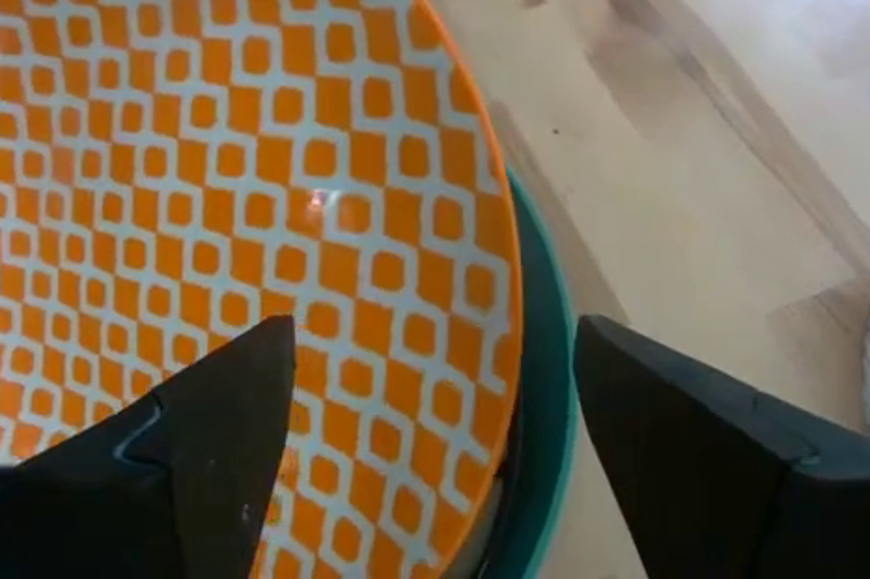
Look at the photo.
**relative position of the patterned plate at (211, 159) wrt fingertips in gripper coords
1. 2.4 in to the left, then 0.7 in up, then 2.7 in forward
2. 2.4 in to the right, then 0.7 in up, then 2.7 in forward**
1.

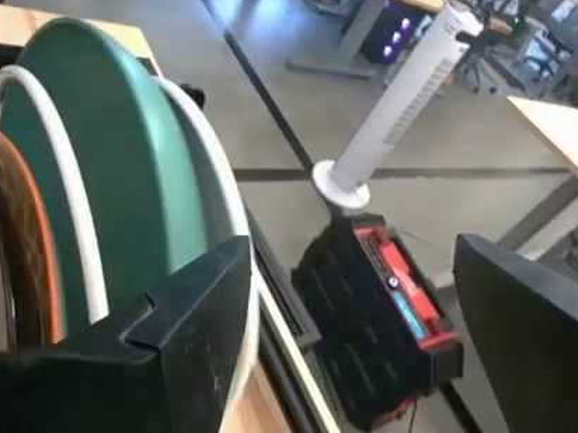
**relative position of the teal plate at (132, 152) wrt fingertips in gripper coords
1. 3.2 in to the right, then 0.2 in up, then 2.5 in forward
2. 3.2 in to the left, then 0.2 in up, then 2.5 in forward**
2.

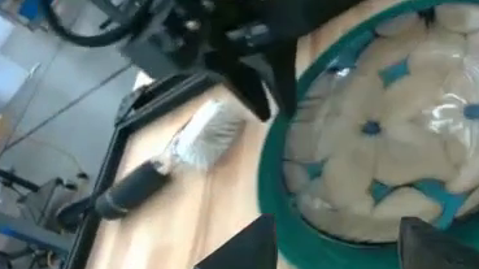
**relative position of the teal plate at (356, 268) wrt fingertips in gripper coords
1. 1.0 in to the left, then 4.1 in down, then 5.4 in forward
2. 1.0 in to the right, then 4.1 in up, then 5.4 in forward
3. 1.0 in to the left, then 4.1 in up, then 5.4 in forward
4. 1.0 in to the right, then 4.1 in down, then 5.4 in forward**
4.

